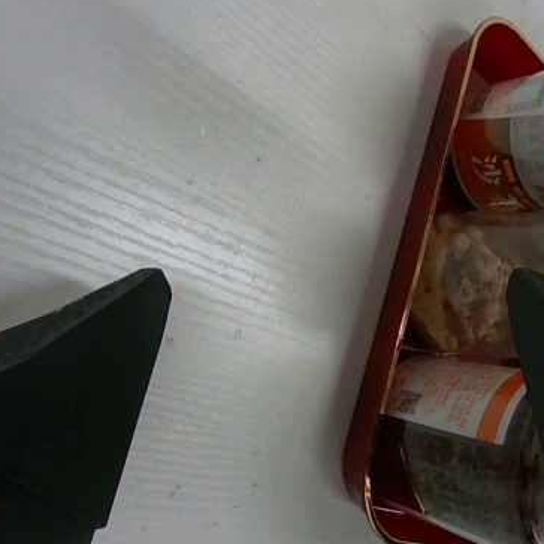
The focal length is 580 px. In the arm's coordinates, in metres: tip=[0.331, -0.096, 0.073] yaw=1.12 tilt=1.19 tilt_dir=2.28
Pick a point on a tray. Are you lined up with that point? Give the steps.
Tray: at (499, 53)
Going straight down, the gripper lands at: (212, 286)
Offset right in the picture: about 0.153 m
Offset up in the picture: about 0.121 m
Picture right, in the arm's axes = (cos(yaw), sin(yaw)) = (cos(1.12), sin(1.12)) = (0.436, 0.900)
Picture up, in the arm's axes = (-sin(yaw), cos(yaw)) = (-0.900, 0.436)
Move = offset right * picture right + offset up * picture up = 0.153 * (0.436, 0.900) + 0.121 * (-0.900, 0.436) = (-0.042, 0.190) m
New position = tip + move = (0.331, -0.096) + (-0.042, 0.190) = (0.289, 0.094) m
Distance to move = sqrt((-0.042)^2 + 0.190^2) = 0.195 m
Lined up (within 0.02 m)? 0.195 >= 0.02, so no
